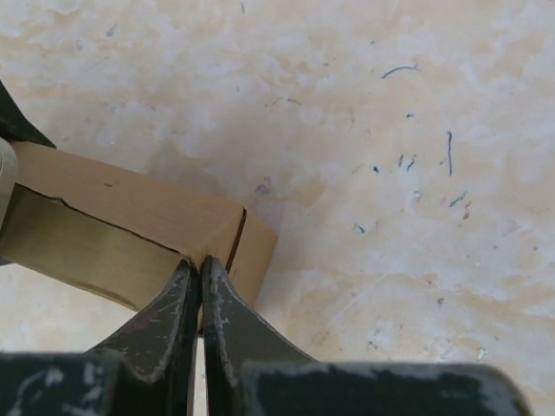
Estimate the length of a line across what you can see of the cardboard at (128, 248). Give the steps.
Physical size ≈ 5.3 cm
Edge pixels: (113, 300), (149, 177)
Apparent size = √((149 − 113)² + (300 − 177)²) = 128 px
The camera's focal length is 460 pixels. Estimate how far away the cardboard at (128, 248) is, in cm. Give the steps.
Depth = focal length × physical size / apparent size = 460 × 5.3 / 128 = 19.0 cm
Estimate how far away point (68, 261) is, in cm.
18.3
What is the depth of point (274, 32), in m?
0.28
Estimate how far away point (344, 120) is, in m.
0.26
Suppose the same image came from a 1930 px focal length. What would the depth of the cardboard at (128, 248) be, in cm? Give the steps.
Depth = focal length × physical size / apparent size = 1930 × 5.3 / 128 = 79.9 cm
